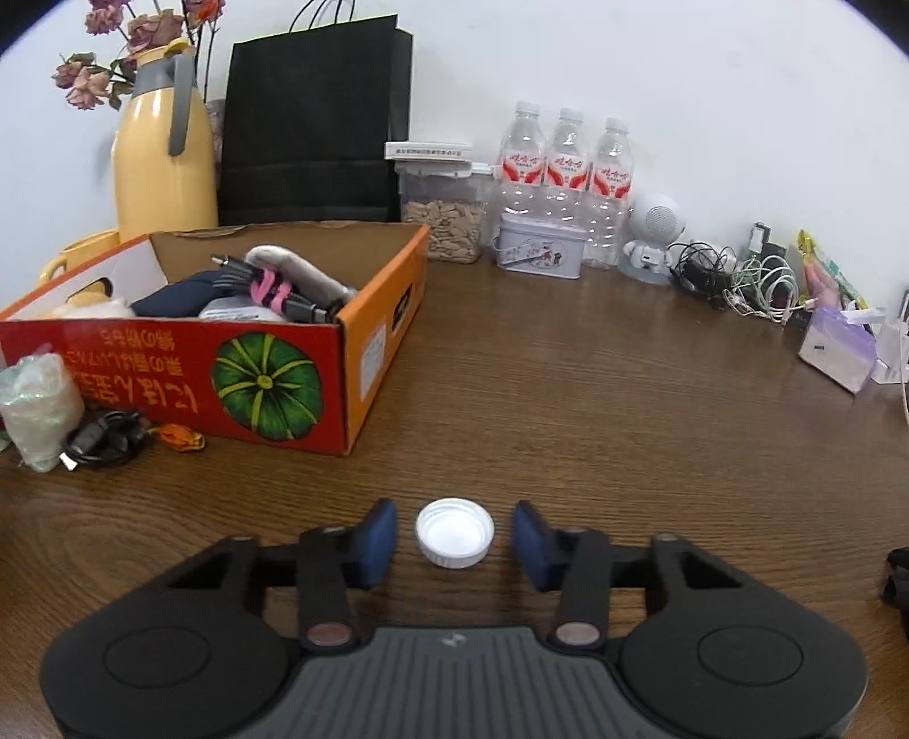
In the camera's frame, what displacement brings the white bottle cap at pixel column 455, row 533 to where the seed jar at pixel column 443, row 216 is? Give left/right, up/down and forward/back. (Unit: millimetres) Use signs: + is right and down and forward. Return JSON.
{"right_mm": -14, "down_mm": -275, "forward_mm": 316}
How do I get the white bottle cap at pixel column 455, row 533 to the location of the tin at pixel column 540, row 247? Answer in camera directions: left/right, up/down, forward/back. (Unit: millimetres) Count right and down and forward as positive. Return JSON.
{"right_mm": 101, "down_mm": -238, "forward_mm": 322}
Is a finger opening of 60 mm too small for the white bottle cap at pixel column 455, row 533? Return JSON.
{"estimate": false}
